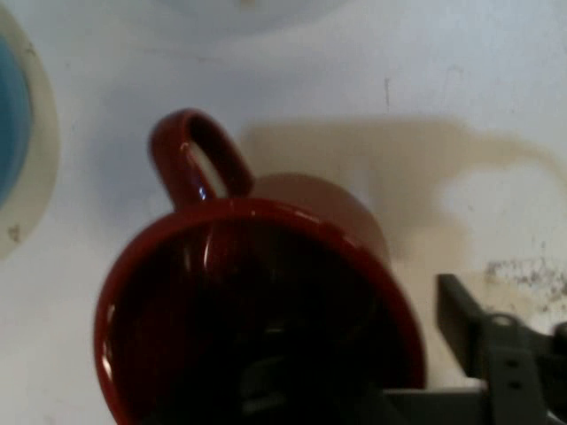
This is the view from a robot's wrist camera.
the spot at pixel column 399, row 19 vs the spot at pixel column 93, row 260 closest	the spot at pixel column 399, row 19
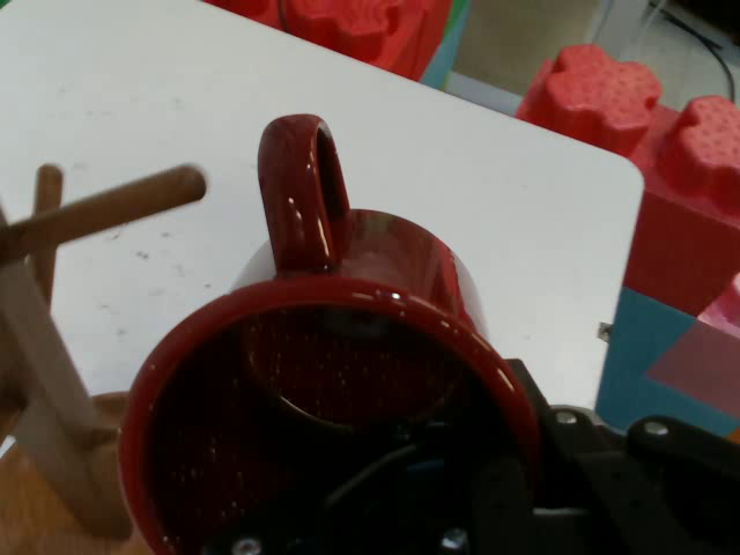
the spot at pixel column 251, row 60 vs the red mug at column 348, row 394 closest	the red mug at column 348, row 394
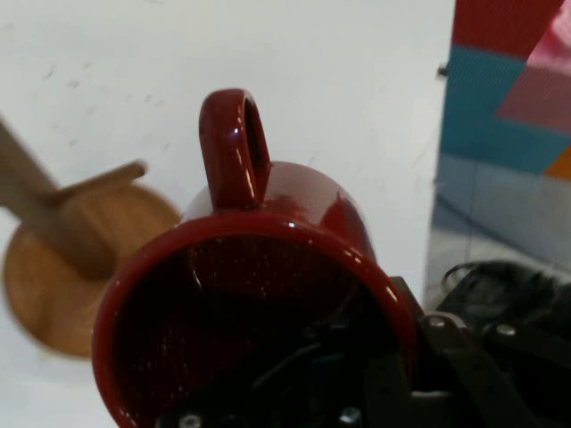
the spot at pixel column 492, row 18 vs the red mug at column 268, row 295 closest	the red mug at column 268, row 295
